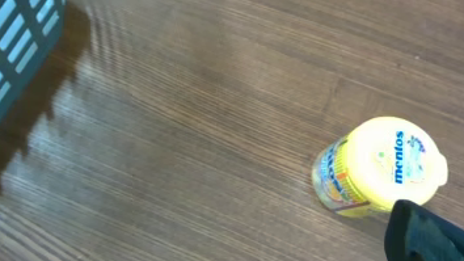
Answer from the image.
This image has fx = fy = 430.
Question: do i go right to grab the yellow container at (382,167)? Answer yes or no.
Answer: Yes

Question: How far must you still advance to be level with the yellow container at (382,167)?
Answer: Around 5.2 inches

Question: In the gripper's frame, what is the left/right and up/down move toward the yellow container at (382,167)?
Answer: Right: 4.9 inches; down: 3.5 inches

